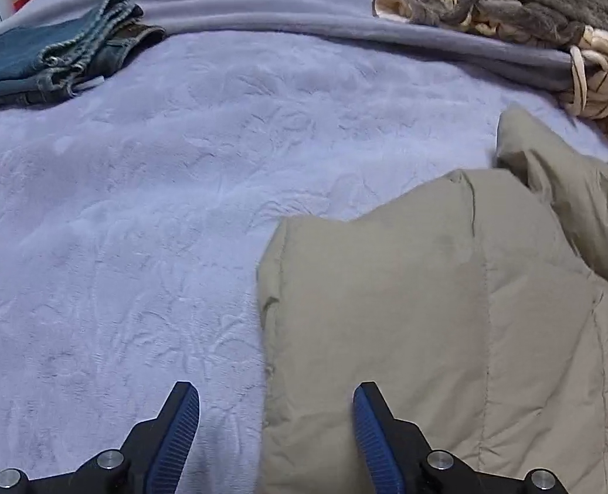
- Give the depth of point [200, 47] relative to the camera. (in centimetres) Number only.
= 36.9
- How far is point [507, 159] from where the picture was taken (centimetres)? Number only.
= 24.0
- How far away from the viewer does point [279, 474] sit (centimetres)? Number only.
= 11.3
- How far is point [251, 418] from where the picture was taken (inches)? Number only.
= 5.8
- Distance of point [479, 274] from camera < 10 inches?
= Yes.
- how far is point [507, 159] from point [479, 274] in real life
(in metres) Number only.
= 0.134
